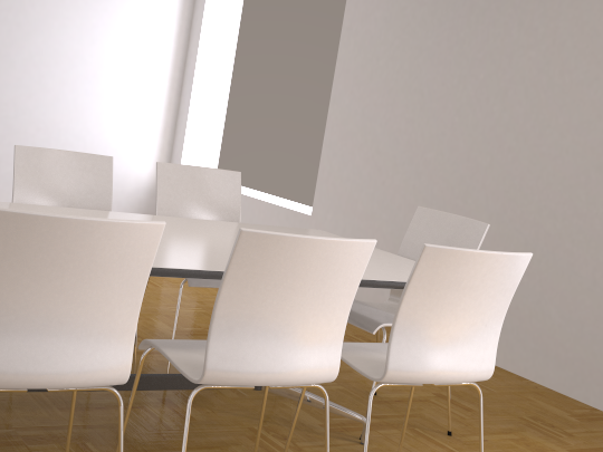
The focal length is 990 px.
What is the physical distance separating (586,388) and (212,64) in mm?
5341

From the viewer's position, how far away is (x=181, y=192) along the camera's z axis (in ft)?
15.9

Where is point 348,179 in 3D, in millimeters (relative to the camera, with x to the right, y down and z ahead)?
(342, -341, 7179)

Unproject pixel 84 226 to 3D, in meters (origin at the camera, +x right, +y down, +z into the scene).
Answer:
(-0.54, 0.00, 2.43)

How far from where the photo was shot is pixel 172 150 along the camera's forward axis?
9.62 meters

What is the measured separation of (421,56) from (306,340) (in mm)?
4000

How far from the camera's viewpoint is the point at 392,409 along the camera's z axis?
458cm

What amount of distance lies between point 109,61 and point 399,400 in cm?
545

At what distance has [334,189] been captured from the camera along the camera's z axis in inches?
288

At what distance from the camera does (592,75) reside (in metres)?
5.40

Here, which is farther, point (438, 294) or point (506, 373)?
point (506, 373)

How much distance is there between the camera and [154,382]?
3810 millimetres

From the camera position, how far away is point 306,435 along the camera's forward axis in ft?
13.1

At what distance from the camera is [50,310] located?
251 cm

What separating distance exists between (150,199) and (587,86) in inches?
204

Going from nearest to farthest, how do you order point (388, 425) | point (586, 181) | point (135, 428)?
point (135, 428) → point (388, 425) → point (586, 181)

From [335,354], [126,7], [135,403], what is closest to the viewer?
[335,354]

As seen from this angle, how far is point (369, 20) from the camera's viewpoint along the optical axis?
23.3 feet

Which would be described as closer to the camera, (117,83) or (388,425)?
(388,425)

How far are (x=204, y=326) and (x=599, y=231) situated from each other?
2.21 meters

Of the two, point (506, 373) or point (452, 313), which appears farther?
point (506, 373)

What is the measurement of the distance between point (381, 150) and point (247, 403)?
3014mm

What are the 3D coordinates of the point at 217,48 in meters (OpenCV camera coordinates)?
(-0.81, -1.70, 9.43)
